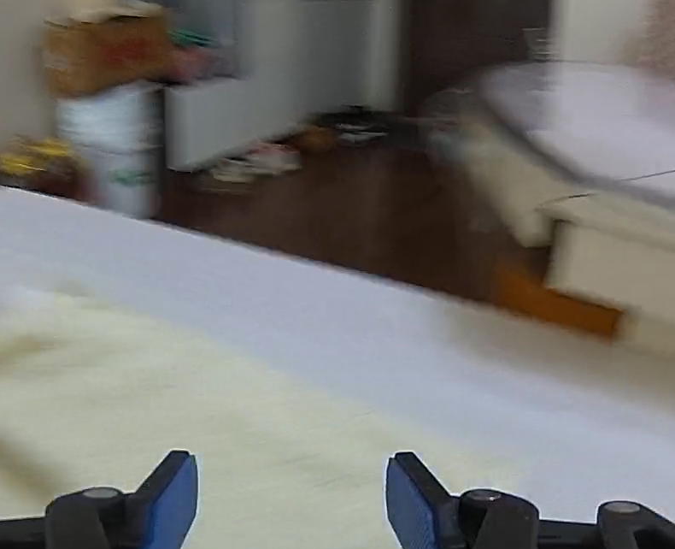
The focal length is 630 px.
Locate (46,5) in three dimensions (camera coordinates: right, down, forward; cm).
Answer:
(-97.3, -93.8, 187.4)

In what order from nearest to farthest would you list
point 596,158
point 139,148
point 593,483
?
1. point 593,483
2. point 596,158
3. point 139,148

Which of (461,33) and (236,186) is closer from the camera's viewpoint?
(236,186)

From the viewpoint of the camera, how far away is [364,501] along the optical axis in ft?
0.734

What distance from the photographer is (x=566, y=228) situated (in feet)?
1.032

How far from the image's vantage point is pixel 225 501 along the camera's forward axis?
218mm

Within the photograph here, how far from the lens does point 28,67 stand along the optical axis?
1882mm

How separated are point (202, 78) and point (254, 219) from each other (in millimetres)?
589

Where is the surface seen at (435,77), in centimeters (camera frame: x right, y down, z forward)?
(54.6, -108.2, 335.6)

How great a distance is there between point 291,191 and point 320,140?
0.510m

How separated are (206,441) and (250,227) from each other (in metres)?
1.883

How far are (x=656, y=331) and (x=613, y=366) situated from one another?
1.36 inches

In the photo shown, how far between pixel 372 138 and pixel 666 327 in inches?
116.15

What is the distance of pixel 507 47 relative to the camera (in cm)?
309.1

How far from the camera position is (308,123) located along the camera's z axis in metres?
2.942

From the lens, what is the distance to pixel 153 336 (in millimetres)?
321

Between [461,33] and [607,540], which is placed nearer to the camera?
[607,540]

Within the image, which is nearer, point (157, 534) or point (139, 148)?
point (157, 534)

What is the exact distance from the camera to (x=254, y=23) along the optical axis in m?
2.392

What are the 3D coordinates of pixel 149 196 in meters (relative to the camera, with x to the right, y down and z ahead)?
(-0.671, -0.286, 2.202)

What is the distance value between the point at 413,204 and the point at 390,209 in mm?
108

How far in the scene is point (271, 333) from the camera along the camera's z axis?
330 mm

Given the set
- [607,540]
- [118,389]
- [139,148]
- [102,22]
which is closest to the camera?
[607,540]
